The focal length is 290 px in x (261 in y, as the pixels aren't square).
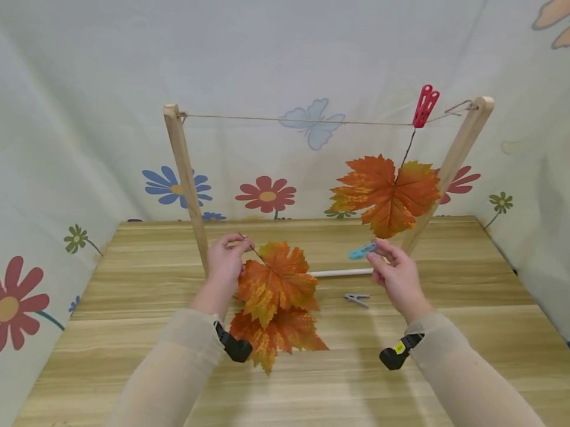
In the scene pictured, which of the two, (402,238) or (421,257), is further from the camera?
(421,257)

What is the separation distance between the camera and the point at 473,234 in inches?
30.76

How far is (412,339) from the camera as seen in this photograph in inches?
16.35

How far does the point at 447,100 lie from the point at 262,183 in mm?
412

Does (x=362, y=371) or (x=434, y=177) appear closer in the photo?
(x=434, y=177)

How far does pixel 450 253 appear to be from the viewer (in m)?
0.733

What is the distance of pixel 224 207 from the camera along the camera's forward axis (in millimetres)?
773

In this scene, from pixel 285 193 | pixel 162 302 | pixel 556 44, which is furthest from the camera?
pixel 285 193

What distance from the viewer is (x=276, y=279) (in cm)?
55.1

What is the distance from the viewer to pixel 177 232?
0.823m

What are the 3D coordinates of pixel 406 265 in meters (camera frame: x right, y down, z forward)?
(0.199, 0.094, 0.472)

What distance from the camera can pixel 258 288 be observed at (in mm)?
533

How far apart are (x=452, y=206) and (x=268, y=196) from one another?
52.1 centimetres

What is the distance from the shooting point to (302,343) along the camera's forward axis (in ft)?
1.857

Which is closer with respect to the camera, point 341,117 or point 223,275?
point 223,275

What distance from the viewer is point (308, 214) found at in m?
0.821

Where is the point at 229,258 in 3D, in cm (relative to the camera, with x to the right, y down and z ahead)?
(-9.2, 8.2, 48.0)

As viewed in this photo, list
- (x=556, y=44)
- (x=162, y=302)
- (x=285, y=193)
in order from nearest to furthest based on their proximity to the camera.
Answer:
1. (x=556, y=44)
2. (x=162, y=302)
3. (x=285, y=193)

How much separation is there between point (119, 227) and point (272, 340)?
0.551 meters

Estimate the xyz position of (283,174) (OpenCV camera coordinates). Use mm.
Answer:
(-3, -100, 672)

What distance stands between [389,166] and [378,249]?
6.74 inches

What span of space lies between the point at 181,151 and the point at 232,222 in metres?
0.485

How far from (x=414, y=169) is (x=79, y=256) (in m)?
0.717
